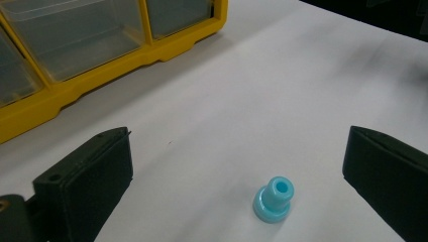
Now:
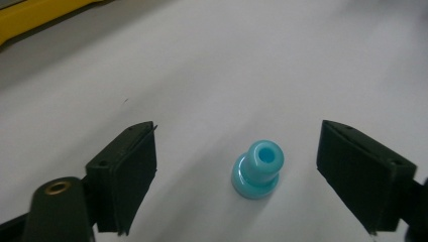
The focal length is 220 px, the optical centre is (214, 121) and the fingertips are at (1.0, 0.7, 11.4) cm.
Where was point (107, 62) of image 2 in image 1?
[153, 112]
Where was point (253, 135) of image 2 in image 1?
[269, 172]
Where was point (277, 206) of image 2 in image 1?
[289, 229]
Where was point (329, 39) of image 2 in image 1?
[328, 93]
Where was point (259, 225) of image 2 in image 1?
out of view
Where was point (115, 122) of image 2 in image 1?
[160, 162]
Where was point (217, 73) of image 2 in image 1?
[239, 122]
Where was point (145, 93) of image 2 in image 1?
[184, 138]
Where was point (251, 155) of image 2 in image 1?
[270, 187]
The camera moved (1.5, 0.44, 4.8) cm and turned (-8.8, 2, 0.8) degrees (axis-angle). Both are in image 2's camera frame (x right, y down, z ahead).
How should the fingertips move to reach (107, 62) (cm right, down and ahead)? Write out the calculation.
In image 1: (153, 112)
Lens distortion: small
Without the rotation = (153, 112) rotated by (8.8, -2, -0.8) degrees = (143, 78)
Parallax in x = 143 - 107 = 36 px
Pixels from centre = 143 - 214 = -71 px
Depth = (focal length * move right - pixels from centre * move ahead) / parallax = (220 * 1.5 - (-71) * 4.8) / 36 = (330 - (-340.8)) / 36 = 670.8 / 36 = 18.6 cm
Right of the camera = (x - centre x) * depth / focal length = (107 - 214) * 18.6 / 220 = -9.0 cm
Down from the camera = (y - centre y) * depth / focal length = (62 - 121) * 18.6 / 220 = -5.0 cm
Offset = (right, down, depth) - fingertips = (-9.0, -5.0, 18.6) - (1.0, 0.7, 11.4) = (-10.0, -5.7, 7.2) cm
Is that point where the fingertips would close? no
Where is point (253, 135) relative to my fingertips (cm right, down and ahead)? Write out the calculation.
In image 1: (269, 172)
Lens distortion: small
Without the rotation = (269, 172) rotated by (8.8, -2, -0.8) degrees = (260, 136)
Parallax in x = 260 - 253 = 7 px, too small to triangulate
Estimated depth ~ 15.2 cm
Right of the camera = (x - centre x) * depth / focal length = (253 - 214) * 15.2 / 220 = 2.7 cm
Down from the camera = (y - centre y) * depth / focal length = (135 - 121) * 15.2 / 220 = 1.0 cm
Offset = (right, down, depth) - fingertips = (2.7, 1.0, 15.2) - (1.0, 0.7, 11.4) = (1.7, 0.3, 3.8) cm
Is that point where the fingertips would close? no
